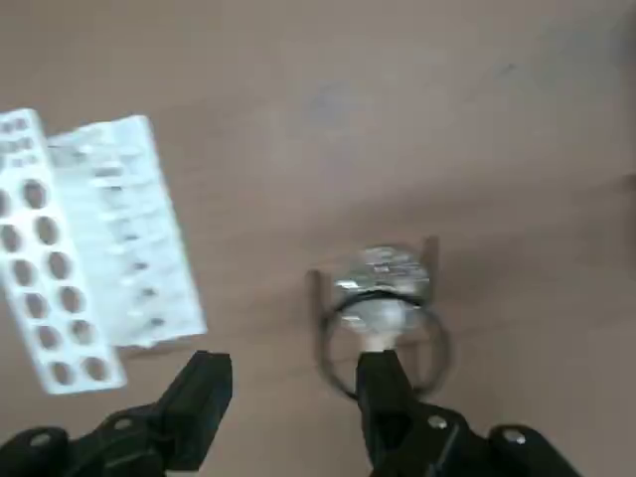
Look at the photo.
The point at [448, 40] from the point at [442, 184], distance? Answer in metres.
Roughly 0.116 metres

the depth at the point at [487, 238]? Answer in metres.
Roughly 0.337 metres

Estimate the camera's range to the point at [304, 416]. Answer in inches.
Roughly 15.7 inches

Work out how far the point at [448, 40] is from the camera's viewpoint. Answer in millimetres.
Roughly 310 millimetres

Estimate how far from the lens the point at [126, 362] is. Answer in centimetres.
Roughly 41.6 centimetres

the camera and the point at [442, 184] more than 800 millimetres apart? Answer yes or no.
No

